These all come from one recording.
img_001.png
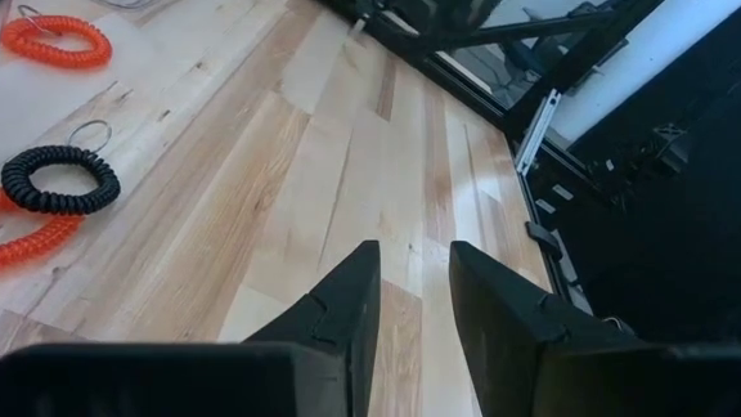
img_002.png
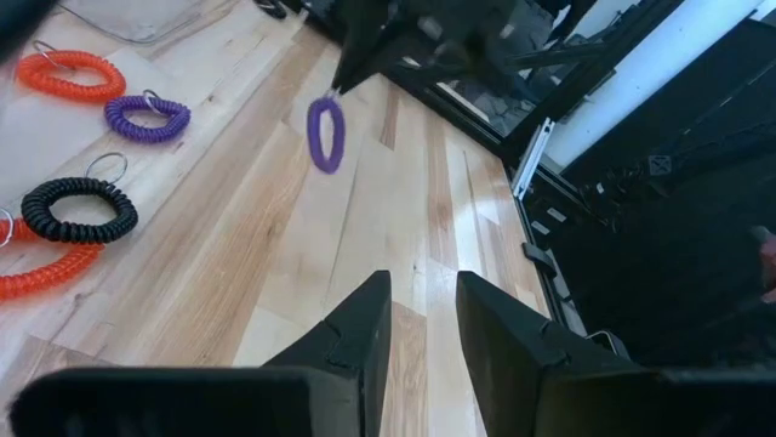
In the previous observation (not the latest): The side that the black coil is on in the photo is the left.
